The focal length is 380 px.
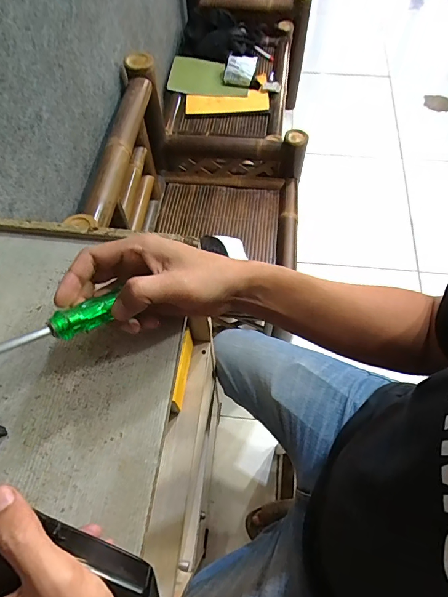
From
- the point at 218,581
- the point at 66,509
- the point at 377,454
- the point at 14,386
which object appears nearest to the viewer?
the point at 66,509

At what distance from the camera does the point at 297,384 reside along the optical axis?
2.185 feet

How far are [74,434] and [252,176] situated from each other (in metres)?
1.132

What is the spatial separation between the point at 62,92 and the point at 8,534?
2.520ft

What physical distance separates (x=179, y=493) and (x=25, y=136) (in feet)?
2.041

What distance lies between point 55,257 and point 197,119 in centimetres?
109.5

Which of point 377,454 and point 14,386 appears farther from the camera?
point 377,454

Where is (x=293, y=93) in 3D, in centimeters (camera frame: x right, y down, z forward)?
(35.2, -104.4, 191.3)

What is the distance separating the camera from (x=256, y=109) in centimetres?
134.1

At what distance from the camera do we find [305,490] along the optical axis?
573mm

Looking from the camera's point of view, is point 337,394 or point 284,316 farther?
point 337,394

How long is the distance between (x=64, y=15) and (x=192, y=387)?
0.737 metres

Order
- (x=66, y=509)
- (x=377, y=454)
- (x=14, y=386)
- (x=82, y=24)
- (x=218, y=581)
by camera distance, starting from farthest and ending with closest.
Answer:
1. (x=82, y=24)
2. (x=218, y=581)
3. (x=377, y=454)
4. (x=14, y=386)
5. (x=66, y=509)

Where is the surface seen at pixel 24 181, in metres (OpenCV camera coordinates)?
(-0.340, -0.199, 0.641)

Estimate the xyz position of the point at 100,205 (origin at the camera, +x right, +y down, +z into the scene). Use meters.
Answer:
(-0.257, -0.194, 0.784)

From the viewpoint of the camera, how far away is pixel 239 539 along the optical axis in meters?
1.048

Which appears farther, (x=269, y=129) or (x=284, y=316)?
(x=269, y=129)

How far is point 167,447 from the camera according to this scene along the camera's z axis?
565mm

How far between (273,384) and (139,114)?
73.8 centimetres

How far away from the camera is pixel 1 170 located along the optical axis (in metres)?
0.583

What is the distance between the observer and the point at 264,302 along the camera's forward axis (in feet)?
1.191

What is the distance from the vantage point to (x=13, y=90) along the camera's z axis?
592 mm

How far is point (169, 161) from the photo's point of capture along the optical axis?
4.047 ft
